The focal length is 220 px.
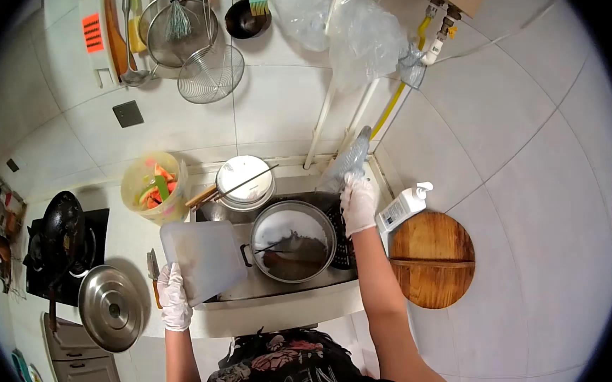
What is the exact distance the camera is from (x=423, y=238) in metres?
0.623

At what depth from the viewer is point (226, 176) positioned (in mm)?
700

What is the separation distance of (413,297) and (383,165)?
552 mm

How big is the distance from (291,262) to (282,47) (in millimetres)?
702

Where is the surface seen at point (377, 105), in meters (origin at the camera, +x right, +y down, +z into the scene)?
(0.264, -0.316, 0.731)

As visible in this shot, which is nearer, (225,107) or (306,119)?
(225,107)

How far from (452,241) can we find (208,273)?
0.655 meters

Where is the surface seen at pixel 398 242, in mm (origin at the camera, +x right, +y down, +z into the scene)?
(331, 182, 718)

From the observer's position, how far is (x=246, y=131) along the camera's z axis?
0.697 metres

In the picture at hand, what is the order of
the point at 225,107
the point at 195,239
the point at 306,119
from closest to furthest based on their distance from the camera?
1. the point at 195,239
2. the point at 225,107
3. the point at 306,119

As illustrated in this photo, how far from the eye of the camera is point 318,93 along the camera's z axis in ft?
2.039

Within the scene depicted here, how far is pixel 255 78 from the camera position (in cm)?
52.1

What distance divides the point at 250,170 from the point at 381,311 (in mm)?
585

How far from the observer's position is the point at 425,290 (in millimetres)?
592

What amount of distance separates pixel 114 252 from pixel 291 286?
714 millimetres

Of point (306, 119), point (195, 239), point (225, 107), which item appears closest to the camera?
point (195, 239)

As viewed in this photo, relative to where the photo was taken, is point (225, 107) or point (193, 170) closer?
point (225, 107)

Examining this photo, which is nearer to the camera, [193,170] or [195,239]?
[195,239]

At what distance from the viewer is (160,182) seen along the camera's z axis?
550 millimetres

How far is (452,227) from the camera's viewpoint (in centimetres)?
53.5

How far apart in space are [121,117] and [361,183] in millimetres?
703

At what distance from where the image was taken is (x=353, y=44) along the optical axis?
28.5 cm

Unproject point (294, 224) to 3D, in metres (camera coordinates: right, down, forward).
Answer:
(-0.048, 0.138, 0.886)
